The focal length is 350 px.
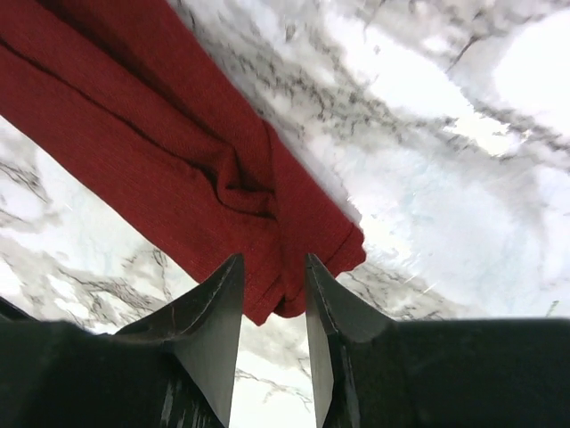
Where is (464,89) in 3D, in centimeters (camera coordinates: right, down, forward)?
(7.9, -5.6, 15.5)

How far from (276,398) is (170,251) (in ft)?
0.476

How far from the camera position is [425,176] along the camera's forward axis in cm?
17.4

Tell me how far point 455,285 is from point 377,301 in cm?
4.5

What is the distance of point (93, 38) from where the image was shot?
15.5 centimetres

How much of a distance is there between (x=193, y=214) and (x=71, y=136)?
0.223 ft

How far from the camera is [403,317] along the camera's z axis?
8.31 inches

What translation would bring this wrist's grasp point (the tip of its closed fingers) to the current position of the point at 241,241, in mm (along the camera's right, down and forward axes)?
(-18, -6, 34)

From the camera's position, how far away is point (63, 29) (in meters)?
0.144

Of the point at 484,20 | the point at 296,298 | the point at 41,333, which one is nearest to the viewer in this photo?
the point at 41,333

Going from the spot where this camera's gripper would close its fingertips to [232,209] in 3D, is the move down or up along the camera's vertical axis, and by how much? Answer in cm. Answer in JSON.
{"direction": "up", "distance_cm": 2.3}

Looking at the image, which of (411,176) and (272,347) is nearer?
(411,176)

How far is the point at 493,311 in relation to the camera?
200 millimetres

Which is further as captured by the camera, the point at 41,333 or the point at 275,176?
the point at 275,176

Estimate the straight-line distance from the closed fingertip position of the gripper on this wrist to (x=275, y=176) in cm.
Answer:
4.2

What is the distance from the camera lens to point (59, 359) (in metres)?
0.036

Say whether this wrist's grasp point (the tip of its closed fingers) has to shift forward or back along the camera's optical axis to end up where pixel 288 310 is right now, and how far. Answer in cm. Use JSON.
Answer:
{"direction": "forward", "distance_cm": 4.3}

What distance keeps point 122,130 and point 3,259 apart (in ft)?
0.542

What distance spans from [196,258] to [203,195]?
3.8 cm

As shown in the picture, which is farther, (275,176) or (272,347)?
(272,347)

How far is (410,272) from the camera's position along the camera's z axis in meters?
0.198

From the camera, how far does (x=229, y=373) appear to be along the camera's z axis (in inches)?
4.34

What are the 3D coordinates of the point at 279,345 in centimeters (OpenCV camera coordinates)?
(-0.6, 8.8, 23.7)

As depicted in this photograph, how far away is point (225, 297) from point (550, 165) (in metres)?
0.161

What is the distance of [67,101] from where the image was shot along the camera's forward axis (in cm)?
15.9

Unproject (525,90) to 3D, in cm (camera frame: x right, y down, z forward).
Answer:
(10.4, -5.5, 15.1)

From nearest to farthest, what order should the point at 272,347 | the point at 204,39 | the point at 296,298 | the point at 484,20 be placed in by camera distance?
the point at 484,20 → the point at 204,39 → the point at 296,298 → the point at 272,347
